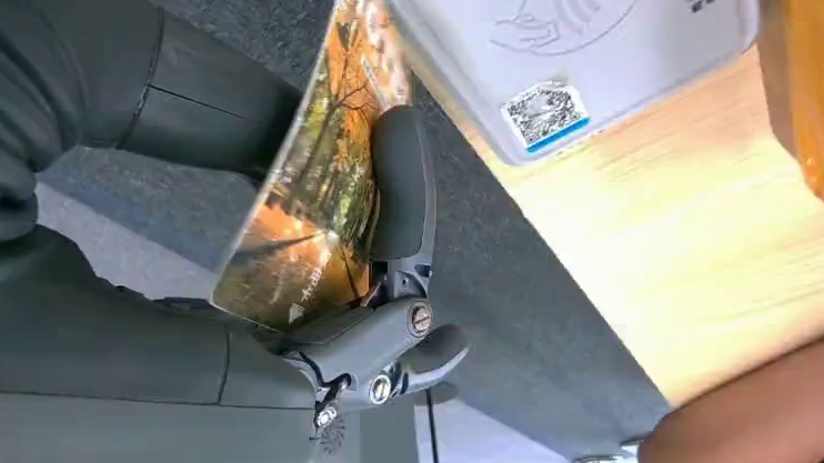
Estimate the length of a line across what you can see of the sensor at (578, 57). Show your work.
Actual size ≈ 9.6 cm
Opposite edges: (412, 57), (732, 57)
Size in pixels = 732 - 412 = 320 px
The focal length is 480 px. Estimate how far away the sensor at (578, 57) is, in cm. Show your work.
Distance from the camera = focal length × actual size / size in pixels = 480 × 9.6 / 320 = 14.4 cm
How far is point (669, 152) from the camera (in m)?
0.210
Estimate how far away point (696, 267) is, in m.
0.279
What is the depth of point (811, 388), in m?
0.362
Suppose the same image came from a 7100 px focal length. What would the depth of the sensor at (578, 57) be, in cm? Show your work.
Distance from the camera = focal length × actual size / size in pixels = 7100 × 9.6 / 320 = 213.0 cm
